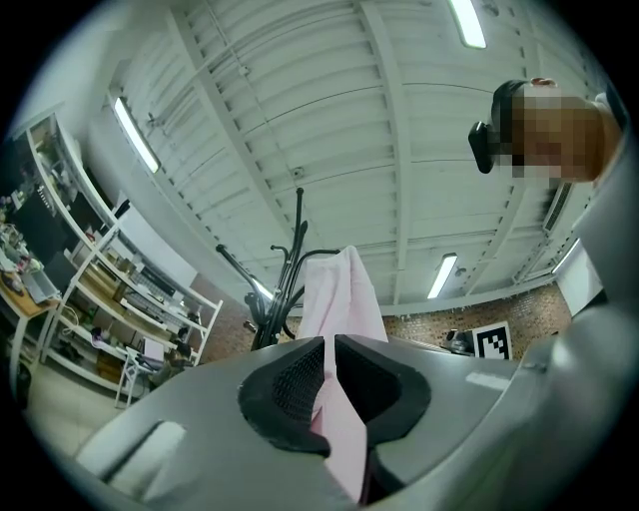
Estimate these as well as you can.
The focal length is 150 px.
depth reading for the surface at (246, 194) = 170 centimeters
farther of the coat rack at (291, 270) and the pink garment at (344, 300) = the coat rack
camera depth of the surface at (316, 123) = 108 centimeters
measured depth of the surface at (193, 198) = 177 centimeters
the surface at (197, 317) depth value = 202 centimeters
